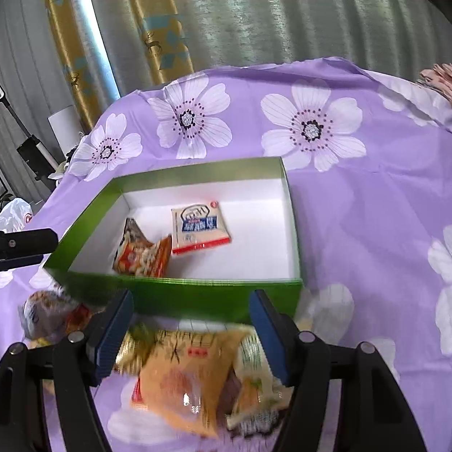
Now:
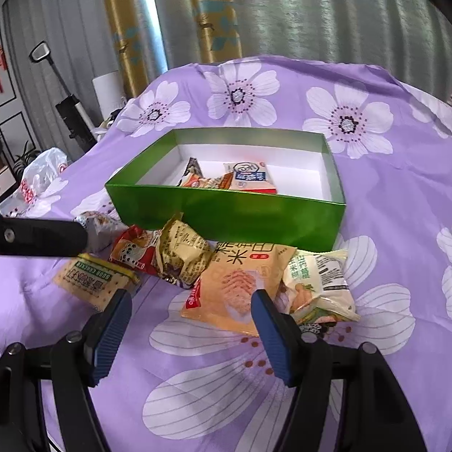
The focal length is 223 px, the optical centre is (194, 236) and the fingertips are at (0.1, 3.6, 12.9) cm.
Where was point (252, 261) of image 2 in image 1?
[190, 359]
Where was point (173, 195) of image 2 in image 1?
[106, 283]
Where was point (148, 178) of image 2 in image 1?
[90, 247]
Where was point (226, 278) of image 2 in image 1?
[163, 379]
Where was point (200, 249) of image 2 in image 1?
[131, 351]
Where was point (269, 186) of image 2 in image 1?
[221, 235]
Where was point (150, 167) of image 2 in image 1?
[92, 230]
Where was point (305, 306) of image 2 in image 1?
[250, 409]
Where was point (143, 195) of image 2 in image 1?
[78, 280]
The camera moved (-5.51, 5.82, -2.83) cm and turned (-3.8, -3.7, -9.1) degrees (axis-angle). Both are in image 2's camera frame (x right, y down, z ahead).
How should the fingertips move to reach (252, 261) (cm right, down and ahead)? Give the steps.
Match in image 1: (190, 359)
Lens distortion: too large to triangulate
Depth by eye ≈ 18.0 cm
Right of the camera ≈ 4.9 cm
Down from the camera ≈ 2.1 cm
From the fingertips = (right, down, depth) - fingertips = (4.9, 2.1, 18.0) - (0.1, 3.6, 12.9) = (4.8, -1.5, 5.1) cm
Is that point where the fingertips would close? no
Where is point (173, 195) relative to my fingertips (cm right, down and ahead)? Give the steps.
Match in image 1: (106, 283)
Lens distortion: too large to triangulate
Depth by eye ≈ 22.5 cm
Right of the camera = (x - centre x) · depth / focal length = (173 - 194) · 22.5 / 223 = -2.1 cm
Down from the camera = (y - centre y) · depth / focal length = (195 - 236) · 22.5 / 223 = -4.1 cm
From the fingertips = (right, down, depth) - fingertips = (-2.1, -4.1, 22.5) - (0.1, 3.6, 12.9) = (-2.2, -7.7, 9.6) cm
Is that point where the fingertips would close? no
